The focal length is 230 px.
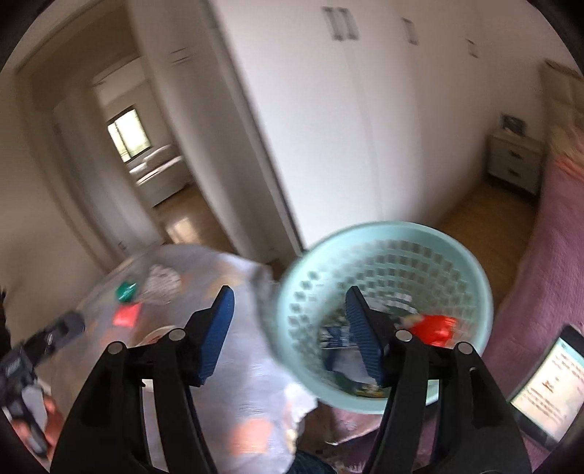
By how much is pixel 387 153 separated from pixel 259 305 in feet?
2.31

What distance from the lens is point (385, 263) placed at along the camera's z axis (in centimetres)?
35.2

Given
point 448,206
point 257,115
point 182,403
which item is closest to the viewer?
point 182,403

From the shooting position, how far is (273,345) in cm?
24.0

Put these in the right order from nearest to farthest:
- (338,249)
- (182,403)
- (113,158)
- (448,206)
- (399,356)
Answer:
1. (182,403)
2. (399,356)
3. (338,249)
4. (448,206)
5. (113,158)

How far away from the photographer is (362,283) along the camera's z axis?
0.38 m

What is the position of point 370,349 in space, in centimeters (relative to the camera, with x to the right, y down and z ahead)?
(3.1, 4.5, 7.7)

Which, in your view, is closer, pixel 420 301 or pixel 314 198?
pixel 420 301

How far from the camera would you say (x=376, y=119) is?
25.12 inches

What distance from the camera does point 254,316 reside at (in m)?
0.27

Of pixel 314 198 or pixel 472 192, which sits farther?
pixel 472 192

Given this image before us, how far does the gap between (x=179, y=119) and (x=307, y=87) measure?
674 millimetres

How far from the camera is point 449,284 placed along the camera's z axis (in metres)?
0.26

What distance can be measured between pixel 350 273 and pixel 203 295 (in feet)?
0.78

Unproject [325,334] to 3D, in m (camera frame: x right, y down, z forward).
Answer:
(0.051, 0.149, 0.322)

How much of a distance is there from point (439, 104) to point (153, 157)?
4808mm

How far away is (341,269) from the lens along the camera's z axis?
1.149 feet

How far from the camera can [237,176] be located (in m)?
1.10

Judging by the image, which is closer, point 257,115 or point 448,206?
point 257,115

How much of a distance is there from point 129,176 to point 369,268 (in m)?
2.60

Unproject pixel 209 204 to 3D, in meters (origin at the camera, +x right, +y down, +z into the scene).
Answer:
(-0.435, -0.174, 1.124)

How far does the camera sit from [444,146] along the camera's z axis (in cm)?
90.8

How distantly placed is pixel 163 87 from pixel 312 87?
0.73 meters
